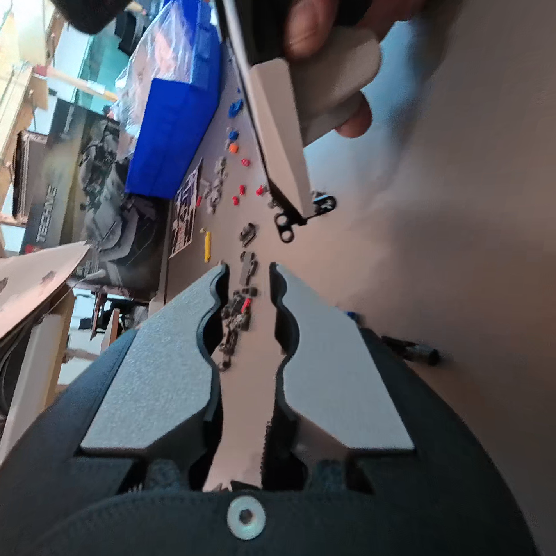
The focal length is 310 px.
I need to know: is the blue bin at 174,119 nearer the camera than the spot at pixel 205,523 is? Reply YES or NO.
NO
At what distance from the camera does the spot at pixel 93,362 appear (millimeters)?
77
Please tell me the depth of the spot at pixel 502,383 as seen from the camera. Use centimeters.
11.5
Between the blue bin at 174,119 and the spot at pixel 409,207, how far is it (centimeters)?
48.2
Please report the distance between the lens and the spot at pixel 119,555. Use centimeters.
4.0
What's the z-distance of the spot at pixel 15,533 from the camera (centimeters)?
4.4
